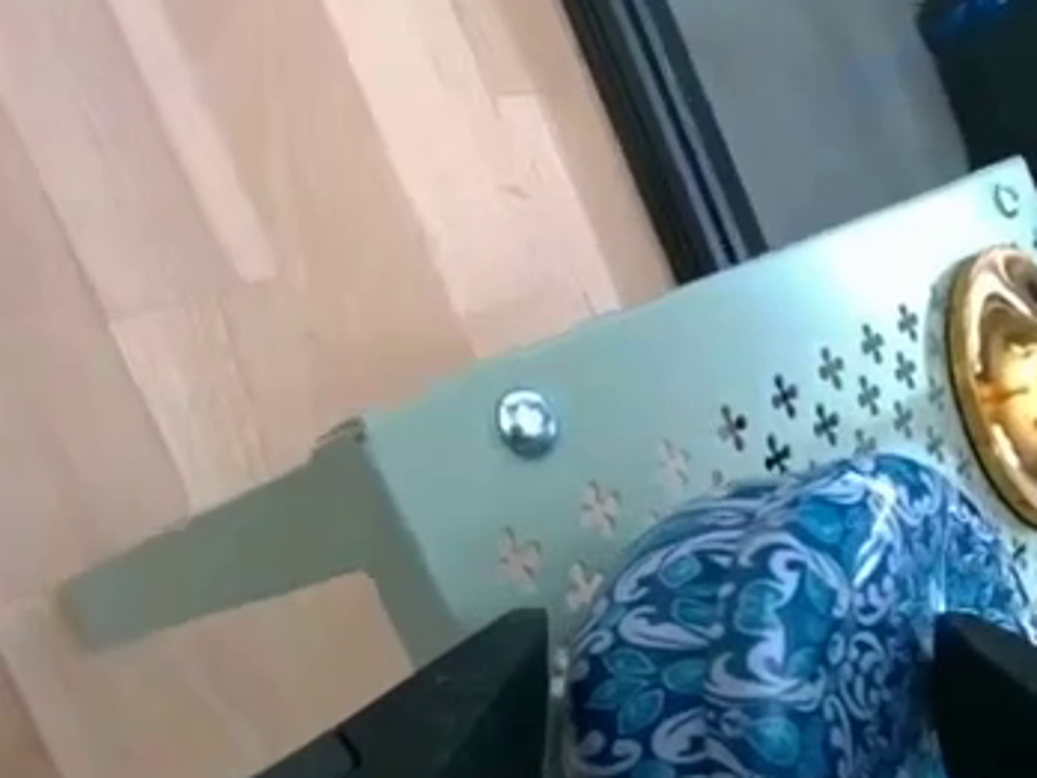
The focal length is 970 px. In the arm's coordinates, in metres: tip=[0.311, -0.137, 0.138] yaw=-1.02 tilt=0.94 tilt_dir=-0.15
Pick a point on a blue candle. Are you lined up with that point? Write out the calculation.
Blue candle: at (782, 707)
Spot straight below the gripper: (753, 652)
Gap right in the picture ≈ -0.011 m, ignoring height (the point only appears right of the landing spot because of the viewpoint)
Gap up in the picture ≈ -0.008 m
Picture right, in the arm's axes = (cos(yaw), sin(yaw)) = (cos(-1.02), sin(-1.02)) = (0.523, -0.852)
Picture up, in the arm's axes = (-sin(yaw), cos(yaw)) = (0.852, 0.523)
Move = gap right × picture right + gap up × picture up = -0.011 × (0.523, -0.852) + (-0.008) × (0.852, 0.523) = (-0.013, 0.005) m
New position = tip + move = (0.311, -0.137) + (-0.013, 0.005) = (0.298, -0.132) m
Distance to move = √((-0.013)² + 0.005²) = 0.014 m
Lined up (within 0.02 m)? 0.014 < 0.02, so yes
